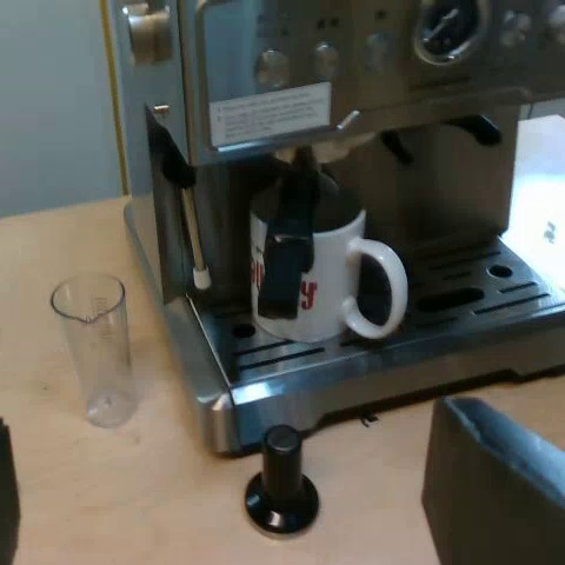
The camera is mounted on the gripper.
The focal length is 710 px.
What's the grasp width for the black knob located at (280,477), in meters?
About 0.039 meters.
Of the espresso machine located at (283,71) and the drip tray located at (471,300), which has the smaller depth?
The espresso machine is nearer the lens.
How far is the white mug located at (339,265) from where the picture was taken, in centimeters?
Its depth is about 48.3 centimeters.
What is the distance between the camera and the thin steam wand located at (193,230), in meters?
0.519 meters, roughly.
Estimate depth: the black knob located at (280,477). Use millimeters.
Roughly 441 millimeters from the viewpoint.
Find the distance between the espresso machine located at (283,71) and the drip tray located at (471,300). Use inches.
Approximately 10.8 inches.
